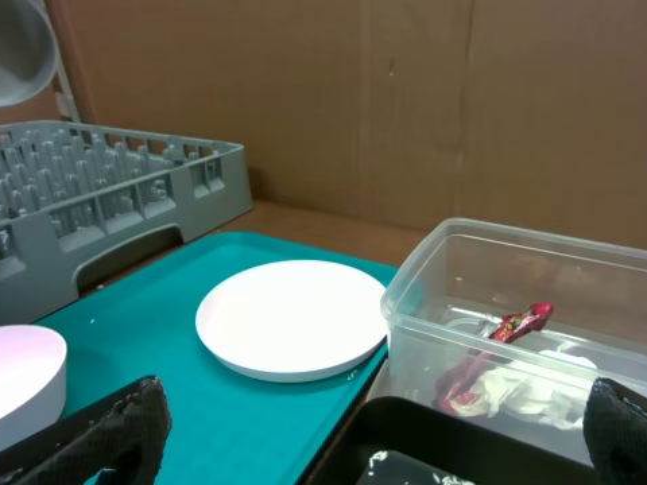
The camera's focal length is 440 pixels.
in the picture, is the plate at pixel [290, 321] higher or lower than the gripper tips Higher
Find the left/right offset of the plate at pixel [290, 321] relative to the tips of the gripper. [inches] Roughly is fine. Left: 3 in
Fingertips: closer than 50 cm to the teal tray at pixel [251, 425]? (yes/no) Yes
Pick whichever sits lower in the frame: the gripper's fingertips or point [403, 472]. Point [403, 472]
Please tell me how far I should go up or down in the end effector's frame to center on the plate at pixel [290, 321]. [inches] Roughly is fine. Down: 7 in
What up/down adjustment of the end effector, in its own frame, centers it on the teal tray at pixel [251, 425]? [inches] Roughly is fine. Down: 7 in
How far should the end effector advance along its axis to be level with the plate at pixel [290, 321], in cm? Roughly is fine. 28 cm
